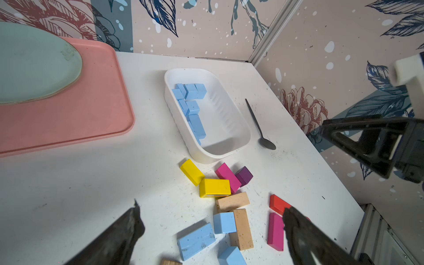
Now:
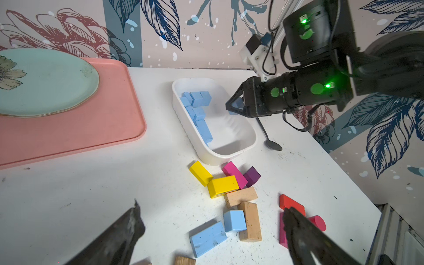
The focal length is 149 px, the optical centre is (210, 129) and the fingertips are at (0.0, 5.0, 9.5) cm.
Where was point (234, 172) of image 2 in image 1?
[227, 175]
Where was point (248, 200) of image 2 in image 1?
[239, 207]
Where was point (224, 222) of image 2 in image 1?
[213, 223]
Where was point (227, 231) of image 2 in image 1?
[216, 233]
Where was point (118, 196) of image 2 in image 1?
[102, 196]
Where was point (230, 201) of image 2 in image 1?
[221, 205]
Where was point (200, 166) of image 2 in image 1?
[191, 165]
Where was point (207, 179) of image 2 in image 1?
[198, 178]
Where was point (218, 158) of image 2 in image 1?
[211, 158]
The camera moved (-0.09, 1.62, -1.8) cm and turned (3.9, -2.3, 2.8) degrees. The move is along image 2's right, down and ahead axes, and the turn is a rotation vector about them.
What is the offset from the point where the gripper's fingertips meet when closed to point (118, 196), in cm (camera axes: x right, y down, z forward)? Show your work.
Match in image 1: (102, 196)
Lens distortion: small
With the camera's turn undone = (102, 196) rotated by (-3.9, 2.3, -2.8) degrees = (111, 212)
Disparity in y = 212 - 196 = 16 px
Pixels from centre = 212 - 129 = 83 px
Depth = (focal length * move down - pixels from centre * move ahead) / disparity = (149 * 1.62 - 83 * (-1.8)) / 16 = (241.38 - (-149.4)) / 16 = 390.78 / 16 = 24.4 cm
Right of the camera: about -15.2 cm
Down from the camera: about 10.4 cm
Offset = (right, down, depth) - fingertips = (-15.2, 10.4, 24.4) - (0.0, 5.0, 9.5) = (-15.2, 5.4, 14.9) cm
Is that point where the fingertips would close? no
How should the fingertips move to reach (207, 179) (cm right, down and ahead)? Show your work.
Match in image 1: (198, 178)
Lens distortion: small
With the camera's turn undone = (198, 178) rotated by (-3.9, 2.3, -2.8) degrees = (206, 190)
Disparity in y = 190 - 179 = 11 px
Pixels from centre = 190 - 129 = 61 px
Depth = (focal length * move down - pixels from centre * move ahead) / disparity = (149 * 1.62 - 61 * (-1.8)) / 11 = (241.38 - (-109.8)) / 11 = 351.18 / 11 = 31.9 cm
Right of the camera: about -0.7 cm
Down from the camera: about 10.1 cm
Offset = (right, down, depth) - fingertips = (-0.7, 10.1, 31.9) - (0.0, 5.0, 9.5) = (-0.7, 5.1, 22.4) cm
Is that point where the fingertips would close? no
